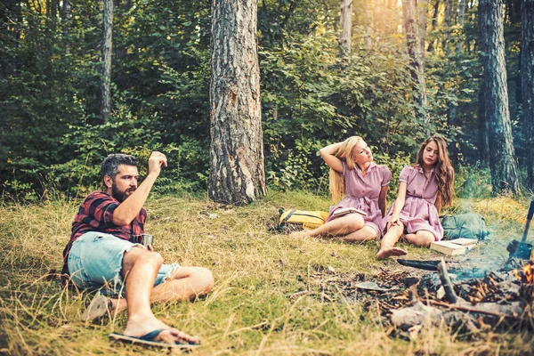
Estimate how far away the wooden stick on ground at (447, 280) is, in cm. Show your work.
Edge pixels: (440, 261), (455, 303)
Real span ≈ 29.5 cm
Span in pixels = √((455 - 440)² + (303 - 261)²) = 45 px
Focal length ≈ 440 px
Distance from the camera = focal length × real span / span in pixels = 440 × 29.5 / 45 = 288.4 cm
